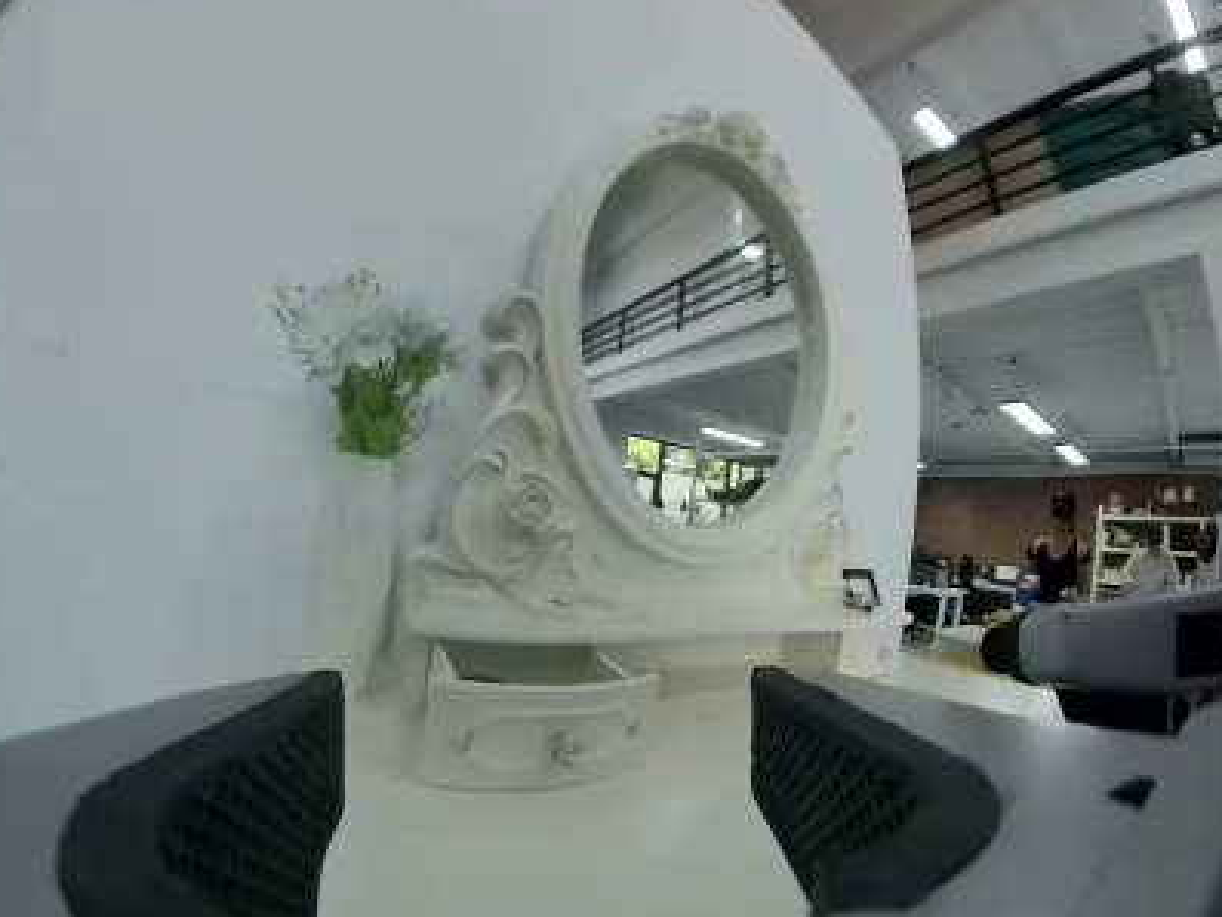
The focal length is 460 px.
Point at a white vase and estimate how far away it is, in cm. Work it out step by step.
Position in the image: (358, 518)
Endpoints: (319, 571), (393, 577)
Size in the image = √((393 - 319)² + (577 - 571)²) = 74 px
True size ≈ 6.0 cm
Distance from the camera = focal length · true size / size in the image = 460 · 6.0 / 74 = 37.3 cm
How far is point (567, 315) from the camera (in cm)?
50.9
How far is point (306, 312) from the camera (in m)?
0.30
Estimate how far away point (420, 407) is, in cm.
39.7
